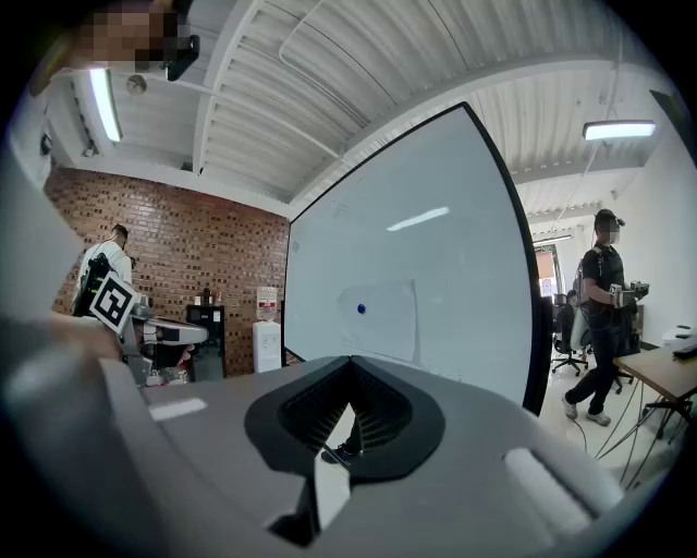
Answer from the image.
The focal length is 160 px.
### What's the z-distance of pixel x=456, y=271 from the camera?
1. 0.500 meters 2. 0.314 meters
2

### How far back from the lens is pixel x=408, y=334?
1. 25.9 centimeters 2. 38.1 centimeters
2

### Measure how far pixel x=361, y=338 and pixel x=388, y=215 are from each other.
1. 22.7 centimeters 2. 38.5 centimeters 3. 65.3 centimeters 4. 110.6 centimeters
2

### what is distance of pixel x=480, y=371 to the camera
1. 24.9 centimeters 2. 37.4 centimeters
1

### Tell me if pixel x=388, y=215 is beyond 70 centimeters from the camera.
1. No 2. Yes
1

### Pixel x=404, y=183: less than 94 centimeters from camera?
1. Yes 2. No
1

